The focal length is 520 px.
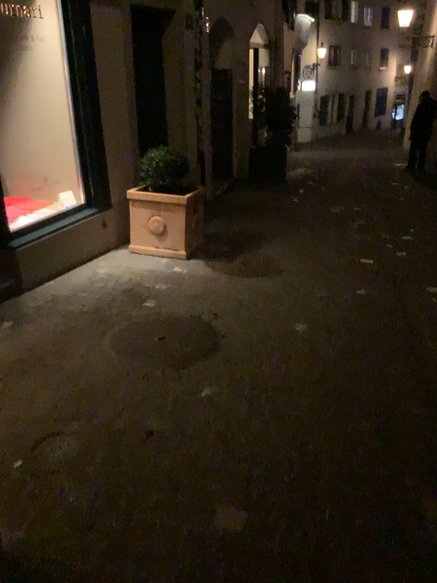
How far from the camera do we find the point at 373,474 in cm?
202

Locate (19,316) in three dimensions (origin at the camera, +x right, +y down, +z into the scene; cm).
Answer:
(-128, 16, 335)

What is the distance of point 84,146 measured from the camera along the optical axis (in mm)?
4372

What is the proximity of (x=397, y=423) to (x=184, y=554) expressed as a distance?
1.15 meters

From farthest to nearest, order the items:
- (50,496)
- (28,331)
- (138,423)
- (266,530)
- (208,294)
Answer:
1. (208,294)
2. (28,331)
3. (138,423)
4. (50,496)
5. (266,530)

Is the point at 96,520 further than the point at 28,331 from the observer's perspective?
No

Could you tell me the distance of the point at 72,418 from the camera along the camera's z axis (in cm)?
233

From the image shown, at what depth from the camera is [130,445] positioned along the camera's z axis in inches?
85.1

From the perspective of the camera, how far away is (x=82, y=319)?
10.9 ft

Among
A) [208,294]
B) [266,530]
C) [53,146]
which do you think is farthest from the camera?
[53,146]

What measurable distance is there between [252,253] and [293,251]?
39cm

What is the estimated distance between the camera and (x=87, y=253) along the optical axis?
4453mm

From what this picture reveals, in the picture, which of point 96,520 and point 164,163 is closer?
point 96,520

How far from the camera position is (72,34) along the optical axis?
4.07 m

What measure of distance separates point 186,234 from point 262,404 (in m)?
2.47

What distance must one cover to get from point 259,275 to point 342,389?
1700mm

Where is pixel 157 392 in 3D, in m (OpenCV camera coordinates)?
(-0.30, 0.49, 2.56)

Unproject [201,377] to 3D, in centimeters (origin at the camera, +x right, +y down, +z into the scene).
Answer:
(-9, 45, 270)

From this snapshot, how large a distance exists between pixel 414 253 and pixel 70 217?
309cm

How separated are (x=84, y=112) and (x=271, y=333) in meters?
2.51

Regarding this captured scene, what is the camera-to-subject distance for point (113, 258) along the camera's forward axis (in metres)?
4.48

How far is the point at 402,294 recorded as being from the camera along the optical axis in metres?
3.82

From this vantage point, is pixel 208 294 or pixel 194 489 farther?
pixel 208 294
